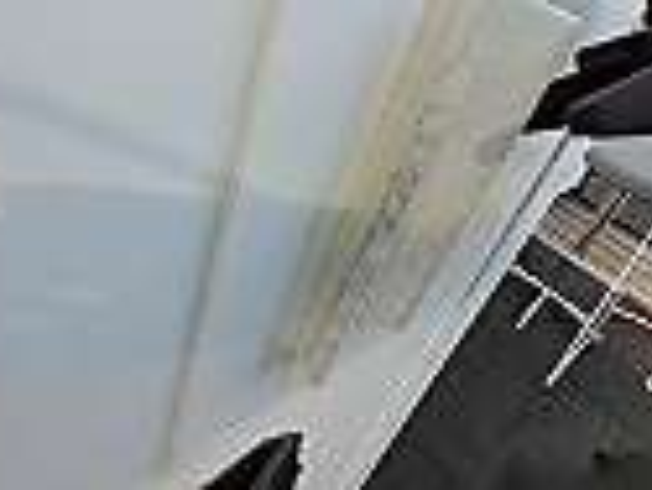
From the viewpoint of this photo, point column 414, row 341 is 53cm away.
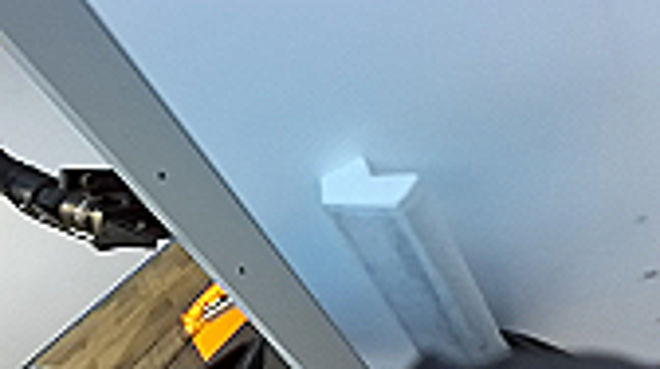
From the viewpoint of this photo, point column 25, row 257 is 190cm away.
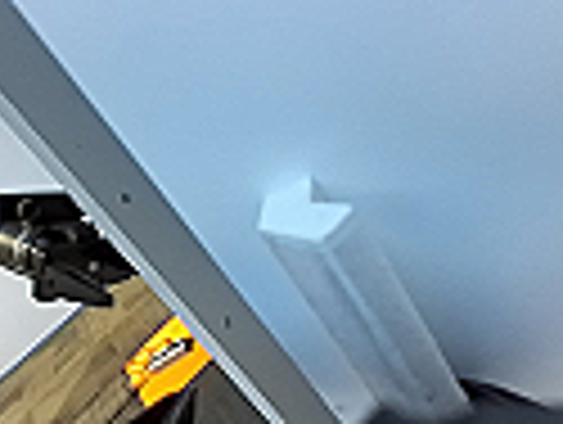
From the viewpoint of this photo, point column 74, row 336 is 284cm away.
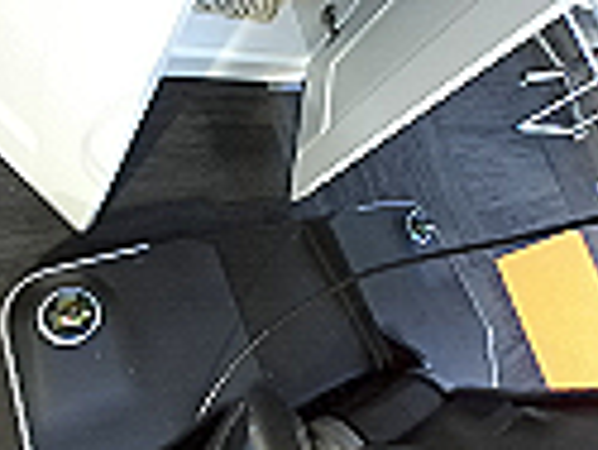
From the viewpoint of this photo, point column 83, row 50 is 38cm away.
